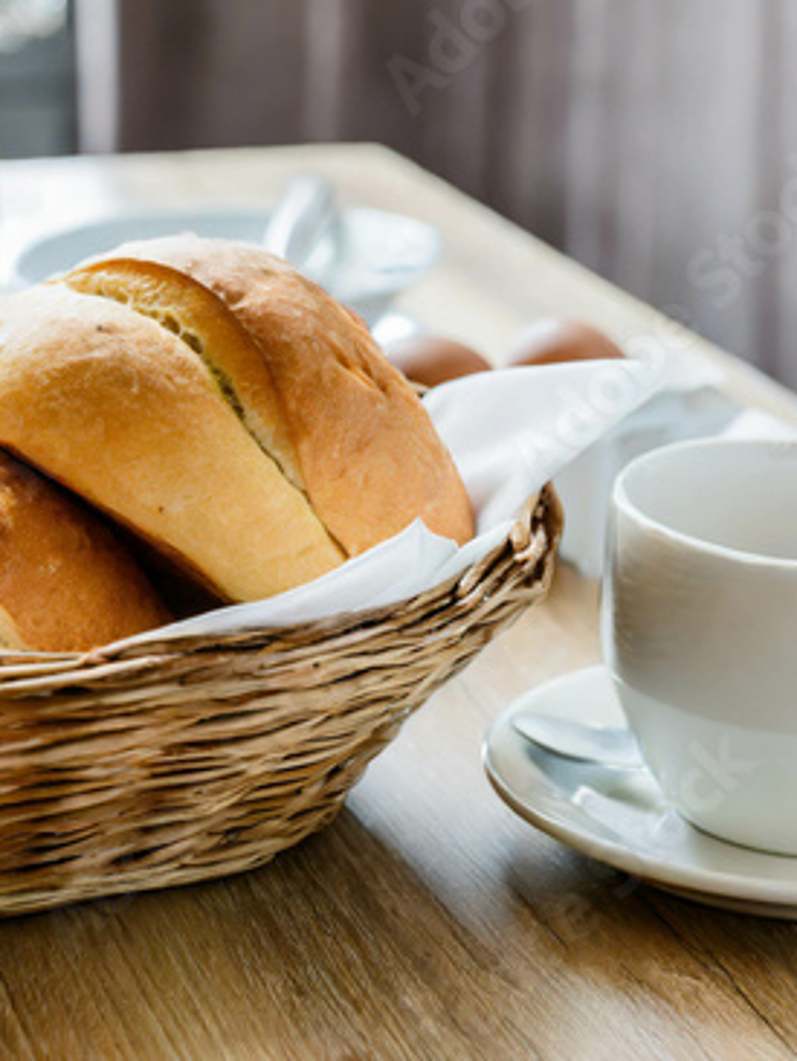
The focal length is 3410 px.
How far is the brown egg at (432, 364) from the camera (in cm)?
105.1
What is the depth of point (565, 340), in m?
1.055
